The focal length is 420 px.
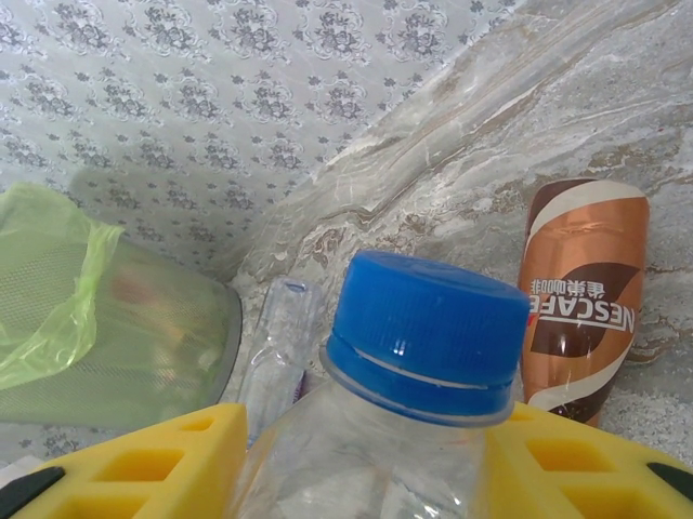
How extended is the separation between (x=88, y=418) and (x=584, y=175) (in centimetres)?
55.0

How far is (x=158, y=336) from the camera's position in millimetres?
473

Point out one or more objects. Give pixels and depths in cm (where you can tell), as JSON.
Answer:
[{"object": "bare clear bottle", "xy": [276, 345]}, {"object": "blue cap", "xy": [429, 323], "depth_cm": 6.4}, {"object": "brown Nescafe bottle", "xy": [583, 292], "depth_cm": 20.1}]

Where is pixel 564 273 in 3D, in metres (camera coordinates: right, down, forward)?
(0.107, 0.006, 0.207)

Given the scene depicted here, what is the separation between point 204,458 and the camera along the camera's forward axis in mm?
69

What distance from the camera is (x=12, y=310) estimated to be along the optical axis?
1.190ft

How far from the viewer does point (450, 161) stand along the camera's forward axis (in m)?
0.382

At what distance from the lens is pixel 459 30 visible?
1.437ft

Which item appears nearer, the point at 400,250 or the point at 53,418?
the point at 400,250

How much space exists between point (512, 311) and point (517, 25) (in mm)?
412

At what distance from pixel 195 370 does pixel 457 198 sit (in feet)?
1.184

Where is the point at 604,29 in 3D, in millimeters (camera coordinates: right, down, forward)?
(193, -173, 314)

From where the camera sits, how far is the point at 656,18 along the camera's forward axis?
0.286 metres

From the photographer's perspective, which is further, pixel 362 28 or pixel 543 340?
pixel 362 28

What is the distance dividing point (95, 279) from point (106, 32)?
0.255 meters

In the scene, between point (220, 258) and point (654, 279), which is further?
point (220, 258)

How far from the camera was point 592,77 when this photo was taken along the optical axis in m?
0.306

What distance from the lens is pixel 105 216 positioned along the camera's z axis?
26.43 inches
